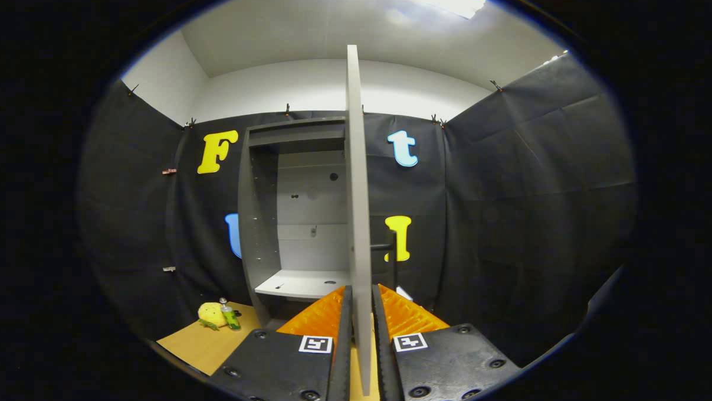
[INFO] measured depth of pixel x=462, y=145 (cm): 104.2
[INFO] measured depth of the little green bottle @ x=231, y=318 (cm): 53.1
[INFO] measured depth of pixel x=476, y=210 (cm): 93.0
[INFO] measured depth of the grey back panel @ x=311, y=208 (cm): 81.6
